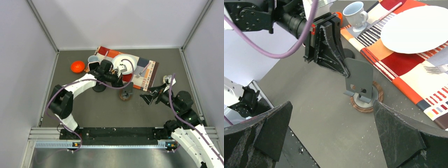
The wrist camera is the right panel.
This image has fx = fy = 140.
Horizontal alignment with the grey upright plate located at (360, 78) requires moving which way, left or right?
right
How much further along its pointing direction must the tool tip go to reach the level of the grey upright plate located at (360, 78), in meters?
0.120 m
